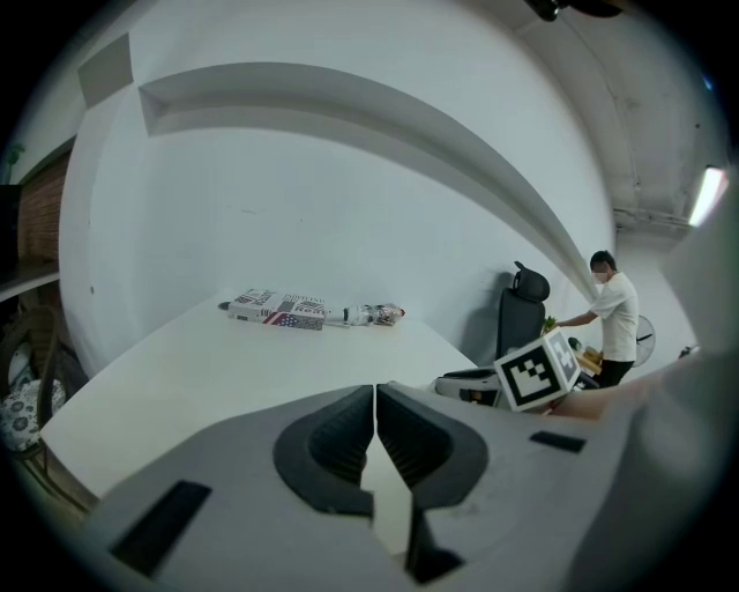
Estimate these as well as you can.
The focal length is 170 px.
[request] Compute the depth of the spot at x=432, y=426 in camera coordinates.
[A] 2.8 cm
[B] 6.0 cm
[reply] B
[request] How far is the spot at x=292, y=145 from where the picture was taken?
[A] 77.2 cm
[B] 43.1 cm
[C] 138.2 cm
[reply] B
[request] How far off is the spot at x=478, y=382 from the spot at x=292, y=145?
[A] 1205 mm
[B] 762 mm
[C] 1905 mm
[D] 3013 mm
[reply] B
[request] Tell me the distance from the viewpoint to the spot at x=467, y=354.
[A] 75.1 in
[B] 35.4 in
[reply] B
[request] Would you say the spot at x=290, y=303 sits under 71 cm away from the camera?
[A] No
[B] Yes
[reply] B
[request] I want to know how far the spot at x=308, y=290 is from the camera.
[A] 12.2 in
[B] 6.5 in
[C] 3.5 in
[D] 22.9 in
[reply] D
